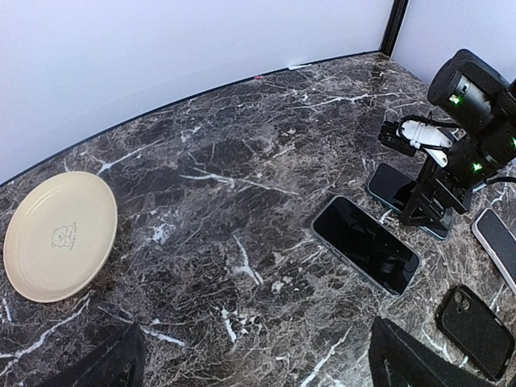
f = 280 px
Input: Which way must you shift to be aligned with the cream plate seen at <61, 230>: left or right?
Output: left
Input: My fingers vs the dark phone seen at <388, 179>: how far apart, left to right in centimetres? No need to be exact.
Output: right 20 cm
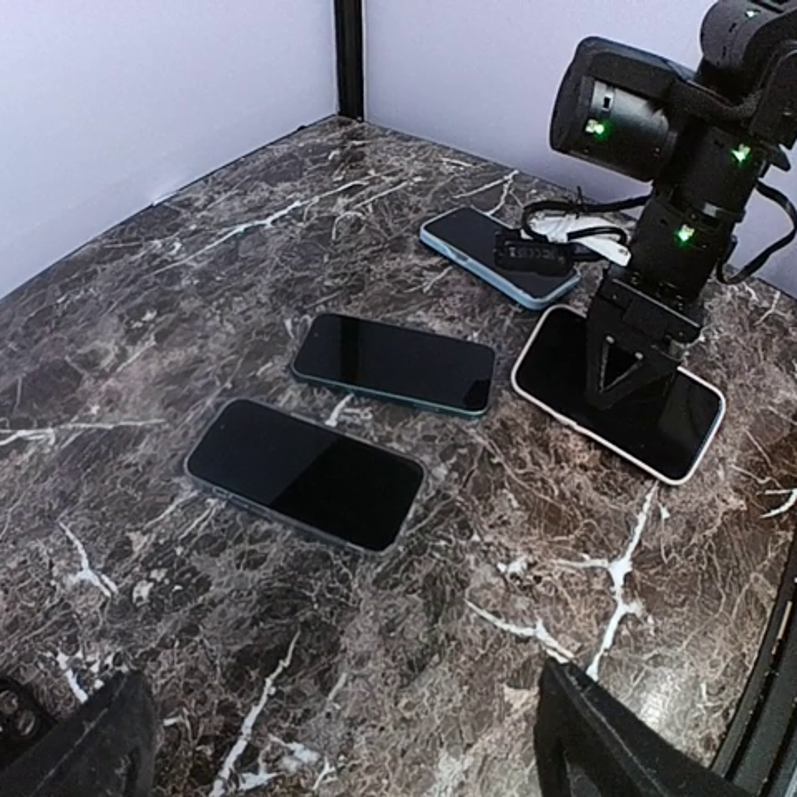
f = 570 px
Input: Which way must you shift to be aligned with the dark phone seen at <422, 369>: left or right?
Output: right
